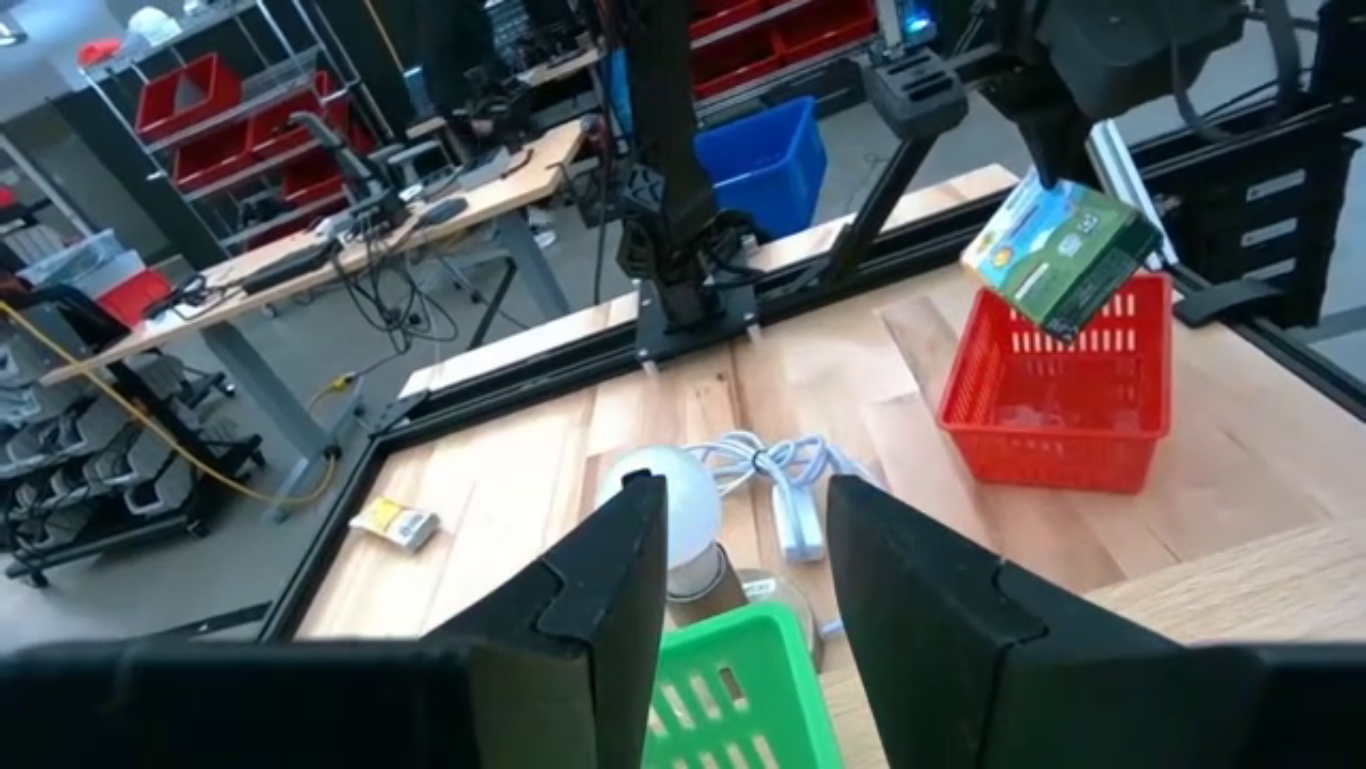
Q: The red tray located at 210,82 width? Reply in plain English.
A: Roughly 0.32 meters.
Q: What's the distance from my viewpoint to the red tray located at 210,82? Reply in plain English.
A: Looks like 4.15 meters.
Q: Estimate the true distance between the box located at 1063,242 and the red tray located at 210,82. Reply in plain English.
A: I'd say 5.21 meters.
